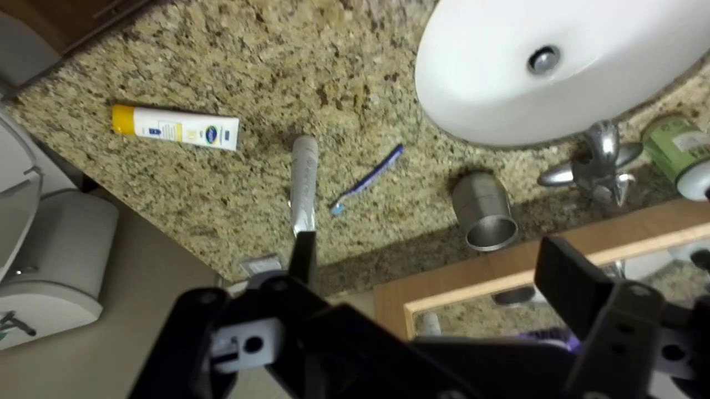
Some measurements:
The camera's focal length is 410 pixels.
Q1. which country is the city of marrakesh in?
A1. marrakesh is in morocco.

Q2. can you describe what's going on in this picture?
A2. it's a bathroom counter seen from above, with a white sink and faucet, a metal cup, a toothbrush and a couple of tube-like items lying on the speckled surface. a wood-framed mirror runs along the lower right, and part of a toilet shows on the left. black gripper parts stick in from the bottom of the view.

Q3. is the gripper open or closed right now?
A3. it looks open

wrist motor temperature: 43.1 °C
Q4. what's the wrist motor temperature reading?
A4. the wrist motor is at 43.1 °c.

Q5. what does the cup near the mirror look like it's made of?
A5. shiny metal, maybe stainless steel

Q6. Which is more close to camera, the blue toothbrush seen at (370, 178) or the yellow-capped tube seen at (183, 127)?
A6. The yellow-capped tube

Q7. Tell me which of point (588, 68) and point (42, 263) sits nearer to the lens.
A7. Point (588, 68)

